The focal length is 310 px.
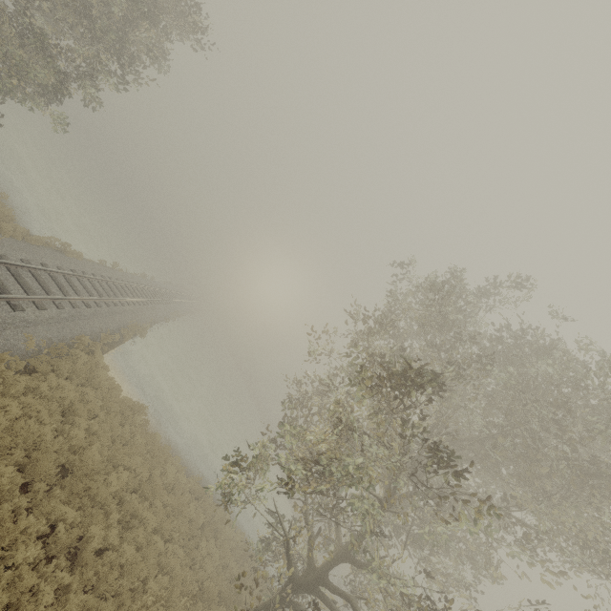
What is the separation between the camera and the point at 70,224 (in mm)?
25406

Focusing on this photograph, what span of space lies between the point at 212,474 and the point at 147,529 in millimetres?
10492

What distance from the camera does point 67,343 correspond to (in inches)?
500

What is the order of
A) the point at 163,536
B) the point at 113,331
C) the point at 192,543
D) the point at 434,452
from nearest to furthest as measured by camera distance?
the point at 434,452 → the point at 163,536 → the point at 192,543 → the point at 113,331

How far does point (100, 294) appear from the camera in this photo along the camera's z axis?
61.0 ft

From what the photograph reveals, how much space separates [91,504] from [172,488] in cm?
578

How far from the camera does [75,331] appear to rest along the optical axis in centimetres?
1380

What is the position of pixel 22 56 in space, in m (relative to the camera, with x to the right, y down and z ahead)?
(-9.58, -8.41, 10.34)

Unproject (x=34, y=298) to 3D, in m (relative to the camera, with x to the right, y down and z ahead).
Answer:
(-10.31, -0.27, 11.63)

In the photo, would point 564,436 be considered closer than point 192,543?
Yes

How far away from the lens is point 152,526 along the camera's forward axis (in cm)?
1045

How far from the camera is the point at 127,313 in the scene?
21734mm

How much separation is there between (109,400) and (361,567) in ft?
37.3

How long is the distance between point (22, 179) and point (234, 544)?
26.9 metres

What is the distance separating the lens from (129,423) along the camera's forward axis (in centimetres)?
1347

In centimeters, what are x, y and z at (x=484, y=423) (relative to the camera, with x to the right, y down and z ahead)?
(635, 419, 1084)

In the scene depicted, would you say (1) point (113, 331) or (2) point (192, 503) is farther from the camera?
(1) point (113, 331)

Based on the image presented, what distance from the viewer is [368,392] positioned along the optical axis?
6.71m

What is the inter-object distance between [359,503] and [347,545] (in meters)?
4.06

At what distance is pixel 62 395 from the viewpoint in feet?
34.6

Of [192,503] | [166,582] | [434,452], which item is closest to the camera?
[434,452]

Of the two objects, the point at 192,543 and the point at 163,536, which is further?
the point at 192,543
